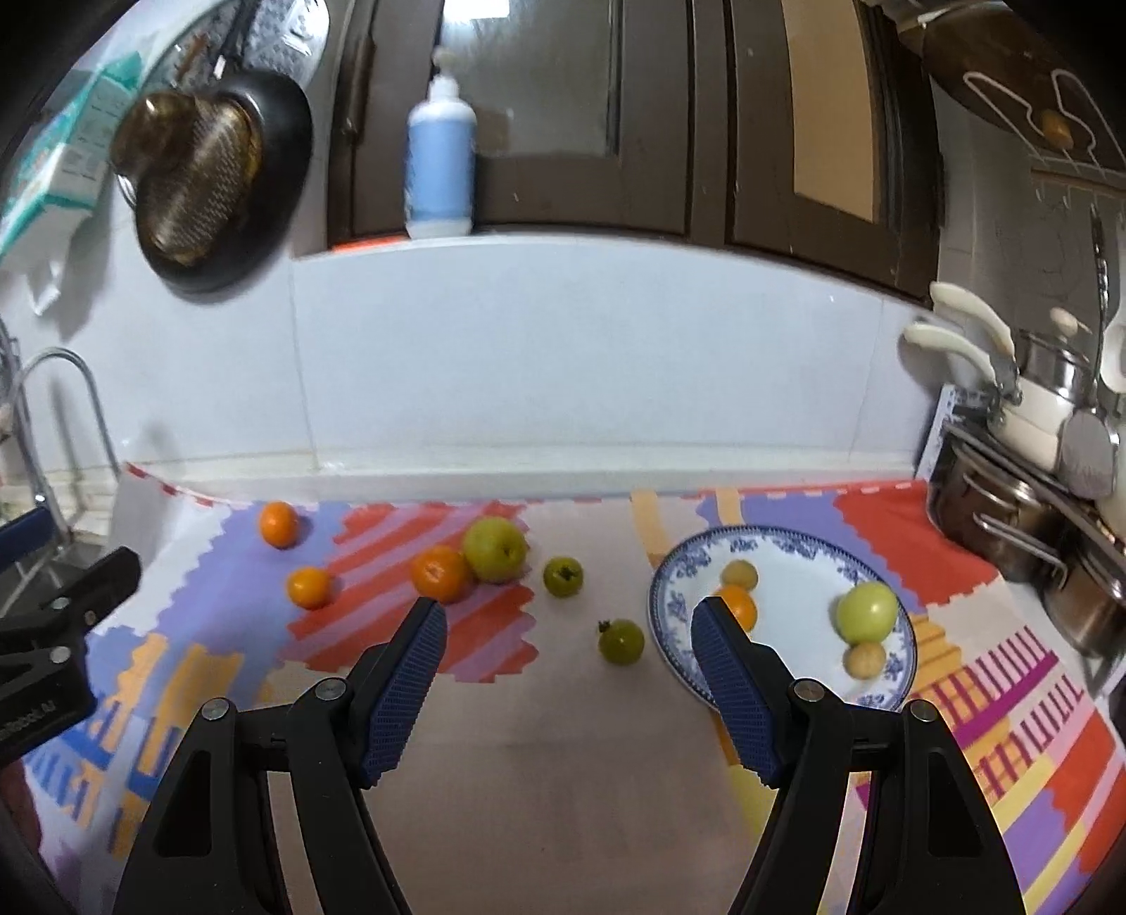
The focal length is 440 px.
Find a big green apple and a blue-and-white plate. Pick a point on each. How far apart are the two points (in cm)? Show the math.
Big green apple: pixel (495, 550), depth ≈ 29.8 cm
Blue-and-white plate: pixel (801, 545), depth ≈ 35.0 cm
Offset across the image ≈ 26.2 cm
Depth offset = 35.0 − 29.8 = 5.2 cm
Straight-line distance = √(offset across the image² + depth offset²) = √(26.2² + 5.2²) = 26.7 cm
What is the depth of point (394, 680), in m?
0.079
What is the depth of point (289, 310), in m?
0.304
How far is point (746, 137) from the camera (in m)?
0.315
